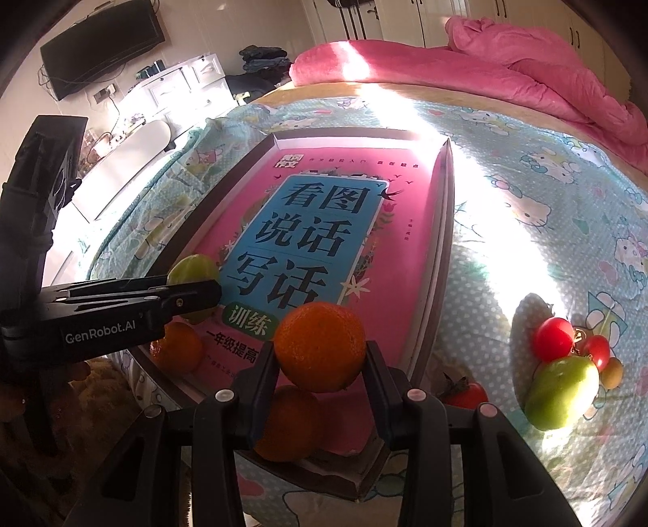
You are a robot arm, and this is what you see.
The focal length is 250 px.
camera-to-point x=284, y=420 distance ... 0.10 m
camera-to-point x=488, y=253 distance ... 0.16 m
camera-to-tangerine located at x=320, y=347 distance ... 0.10 m
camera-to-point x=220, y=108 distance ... 1.12 m
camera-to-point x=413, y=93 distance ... 0.40 m
